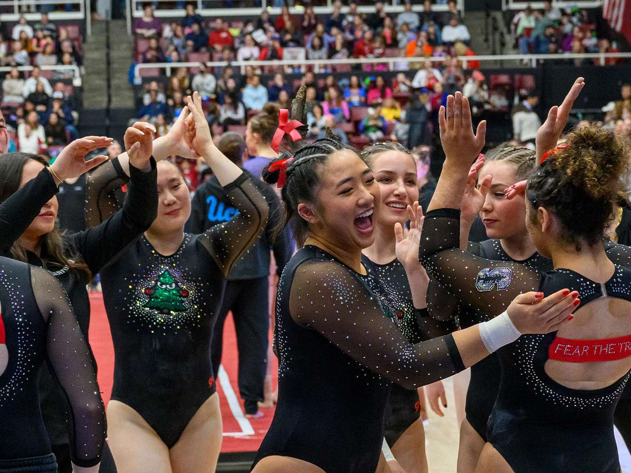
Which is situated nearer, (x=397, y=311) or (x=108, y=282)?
(x=397, y=311)

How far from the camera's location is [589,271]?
7.63ft

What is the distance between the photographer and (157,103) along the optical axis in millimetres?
16257

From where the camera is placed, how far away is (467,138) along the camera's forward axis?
7.86 feet

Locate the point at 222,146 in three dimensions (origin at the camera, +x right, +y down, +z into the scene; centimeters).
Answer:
(-61, -60, 573)

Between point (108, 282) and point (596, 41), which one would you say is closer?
point (108, 282)

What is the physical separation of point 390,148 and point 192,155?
2.71 feet

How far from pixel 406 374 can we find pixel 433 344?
4.2 inches

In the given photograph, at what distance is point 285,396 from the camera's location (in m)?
2.43

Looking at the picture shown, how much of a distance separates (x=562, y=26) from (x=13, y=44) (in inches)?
463

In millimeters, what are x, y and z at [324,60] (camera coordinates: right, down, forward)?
(195, -3647, 17905)

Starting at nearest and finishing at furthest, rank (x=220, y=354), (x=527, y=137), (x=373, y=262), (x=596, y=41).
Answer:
(x=373, y=262)
(x=220, y=354)
(x=527, y=137)
(x=596, y=41)

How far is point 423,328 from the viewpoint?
113 inches

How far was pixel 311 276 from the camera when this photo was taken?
2311mm

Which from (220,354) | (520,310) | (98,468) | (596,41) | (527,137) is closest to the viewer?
(520,310)

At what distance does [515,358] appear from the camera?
2.42m

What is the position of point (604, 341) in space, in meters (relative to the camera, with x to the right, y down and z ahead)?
(0.78, 0.28, 2.33)

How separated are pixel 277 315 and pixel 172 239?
1.24 m

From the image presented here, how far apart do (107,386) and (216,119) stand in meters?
9.96

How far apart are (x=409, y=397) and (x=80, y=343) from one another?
4.18ft

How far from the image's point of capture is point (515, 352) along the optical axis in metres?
2.42

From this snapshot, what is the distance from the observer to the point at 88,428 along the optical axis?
2.45 m

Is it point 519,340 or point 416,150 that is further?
point 416,150
